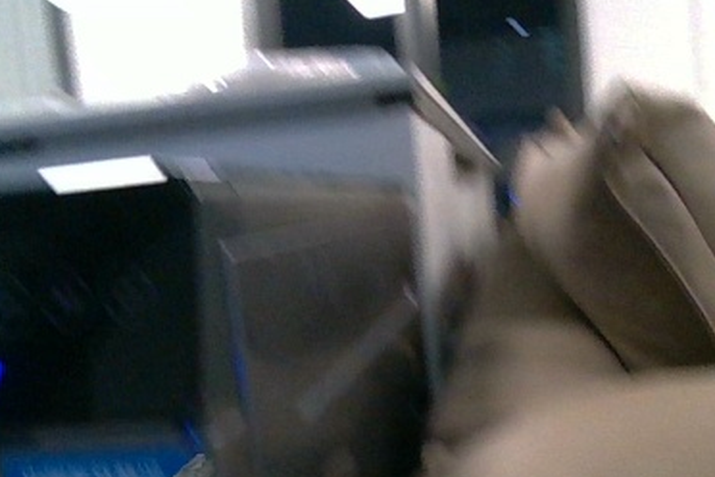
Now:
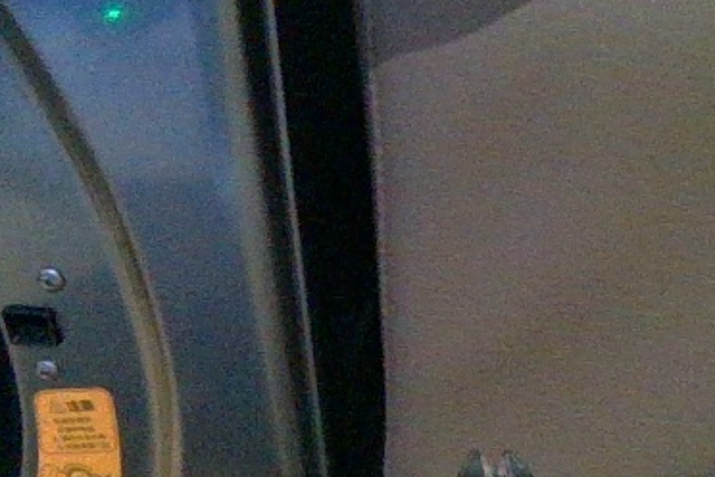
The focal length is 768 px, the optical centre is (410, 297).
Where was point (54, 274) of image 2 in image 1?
out of view
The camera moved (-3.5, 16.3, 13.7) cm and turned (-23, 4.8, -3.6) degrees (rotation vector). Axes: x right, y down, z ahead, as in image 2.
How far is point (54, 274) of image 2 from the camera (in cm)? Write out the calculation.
Match in image 1: out of view, so can't triangulate
Depth by eye: about 26.3 cm
